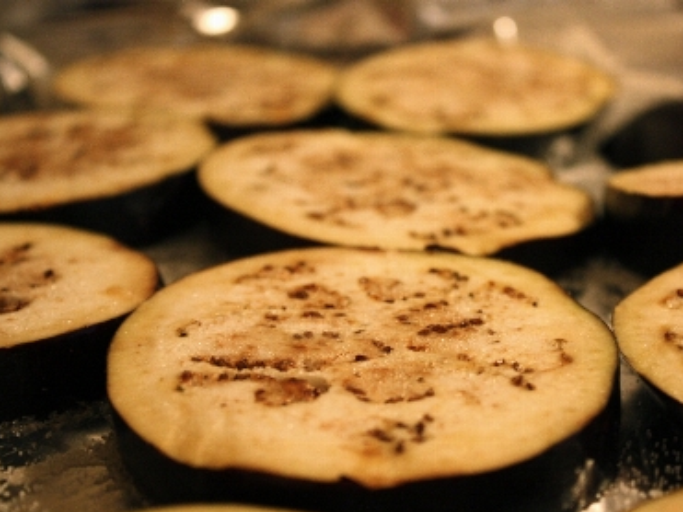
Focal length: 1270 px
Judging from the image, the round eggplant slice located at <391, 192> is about 3.4 inches long.
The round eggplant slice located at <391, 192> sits 11.0 inches from the camera.
